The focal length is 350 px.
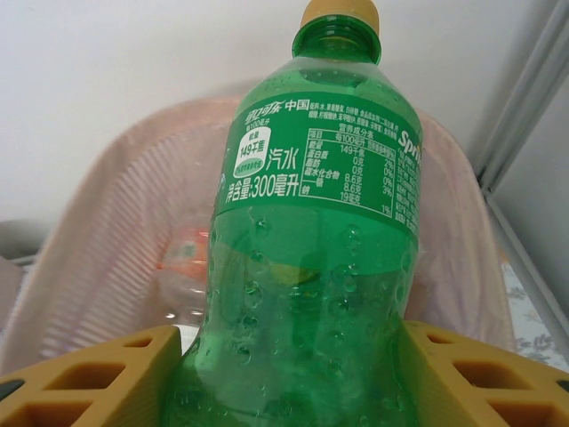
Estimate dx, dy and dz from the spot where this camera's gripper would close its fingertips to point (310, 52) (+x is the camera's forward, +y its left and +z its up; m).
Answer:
(0.020, -0.008, 0.086)

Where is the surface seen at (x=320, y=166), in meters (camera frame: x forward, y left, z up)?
(0.080, -0.008, 0.010)

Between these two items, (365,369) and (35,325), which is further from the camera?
(35,325)

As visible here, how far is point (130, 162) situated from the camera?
0.831 feet

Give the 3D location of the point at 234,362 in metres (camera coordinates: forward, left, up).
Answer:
(0.073, 0.011, -0.031)

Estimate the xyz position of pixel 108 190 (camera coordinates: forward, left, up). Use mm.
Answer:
(246, 125, 15)

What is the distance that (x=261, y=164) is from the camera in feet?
0.278

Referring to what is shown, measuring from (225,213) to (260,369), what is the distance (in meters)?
0.037

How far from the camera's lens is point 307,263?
7.5 centimetres

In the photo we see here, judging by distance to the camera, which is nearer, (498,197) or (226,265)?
(226,265)

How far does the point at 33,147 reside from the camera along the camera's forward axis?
0.443 meters

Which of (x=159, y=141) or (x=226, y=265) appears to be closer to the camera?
(x=226, y=265)

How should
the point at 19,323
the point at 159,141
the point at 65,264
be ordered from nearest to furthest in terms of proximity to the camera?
the point at 19,323 → the point at 65,264 → the point at 159,141

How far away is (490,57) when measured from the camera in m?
0.437

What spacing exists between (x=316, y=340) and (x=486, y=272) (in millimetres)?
136

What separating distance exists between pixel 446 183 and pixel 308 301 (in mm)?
168

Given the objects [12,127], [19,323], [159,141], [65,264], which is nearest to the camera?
[19,323]

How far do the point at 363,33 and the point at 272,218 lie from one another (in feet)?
0.257

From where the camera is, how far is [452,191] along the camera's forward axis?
0.667 feet

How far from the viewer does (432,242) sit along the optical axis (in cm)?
22.9

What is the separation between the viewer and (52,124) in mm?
421

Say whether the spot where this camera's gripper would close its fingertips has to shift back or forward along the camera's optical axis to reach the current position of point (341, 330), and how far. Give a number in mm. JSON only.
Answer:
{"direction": "back", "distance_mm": 21}

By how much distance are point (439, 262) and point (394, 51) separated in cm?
29.3

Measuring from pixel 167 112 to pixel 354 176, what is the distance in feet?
0.694

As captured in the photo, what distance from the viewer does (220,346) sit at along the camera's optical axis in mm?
76

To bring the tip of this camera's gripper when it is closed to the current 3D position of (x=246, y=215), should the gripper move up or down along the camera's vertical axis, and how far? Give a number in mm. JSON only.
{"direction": "up", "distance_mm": 33}

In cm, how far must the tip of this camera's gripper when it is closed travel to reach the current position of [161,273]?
21.0
